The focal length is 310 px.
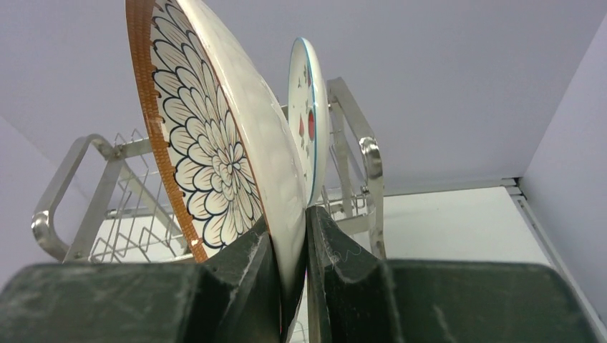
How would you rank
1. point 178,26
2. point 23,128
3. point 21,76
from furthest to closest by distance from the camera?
point 23,128 → point 21,76 → point 178,26

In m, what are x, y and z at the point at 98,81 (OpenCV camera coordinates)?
(-0.417, -0.184, 0.632)

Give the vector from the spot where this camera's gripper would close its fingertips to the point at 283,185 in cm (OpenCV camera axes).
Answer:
(-0.3, -1.4, -4.7)

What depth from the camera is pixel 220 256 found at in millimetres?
83

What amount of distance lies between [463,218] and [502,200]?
115 millimetres

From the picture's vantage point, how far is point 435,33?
544 millimetres

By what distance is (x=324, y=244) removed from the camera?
3.65 inches

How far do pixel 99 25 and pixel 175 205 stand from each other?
48.9 centimetres

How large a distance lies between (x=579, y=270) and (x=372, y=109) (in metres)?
0.522

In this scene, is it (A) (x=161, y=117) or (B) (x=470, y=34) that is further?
(B) (x=470, y=34)

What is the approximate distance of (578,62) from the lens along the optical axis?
0.571 meters

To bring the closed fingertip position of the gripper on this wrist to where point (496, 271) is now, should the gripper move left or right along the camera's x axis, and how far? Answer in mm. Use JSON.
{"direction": "right", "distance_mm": 24}

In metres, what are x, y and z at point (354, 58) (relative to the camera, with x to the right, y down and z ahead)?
(0.100, -0.212, 0.582)

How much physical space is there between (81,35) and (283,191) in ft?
2.176

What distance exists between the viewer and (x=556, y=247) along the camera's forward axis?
660mm

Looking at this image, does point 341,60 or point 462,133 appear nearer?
point 341,60

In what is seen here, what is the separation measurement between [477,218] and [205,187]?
2.256 feet

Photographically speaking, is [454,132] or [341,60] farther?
[454,132]

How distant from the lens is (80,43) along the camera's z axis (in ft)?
1.886

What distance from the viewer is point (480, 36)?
545 mm

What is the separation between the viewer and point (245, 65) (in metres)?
0.107

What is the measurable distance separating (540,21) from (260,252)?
66.6 cm

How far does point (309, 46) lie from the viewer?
0.327 m

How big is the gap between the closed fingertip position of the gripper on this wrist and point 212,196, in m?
0.116

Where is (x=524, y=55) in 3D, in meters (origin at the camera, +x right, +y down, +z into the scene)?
(0.411, -0.213, 0.565)

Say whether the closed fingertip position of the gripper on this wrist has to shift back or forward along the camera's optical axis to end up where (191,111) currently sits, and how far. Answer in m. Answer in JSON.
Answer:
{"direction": "forward", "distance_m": 0.076}

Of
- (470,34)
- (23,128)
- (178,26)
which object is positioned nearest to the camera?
(178,26)
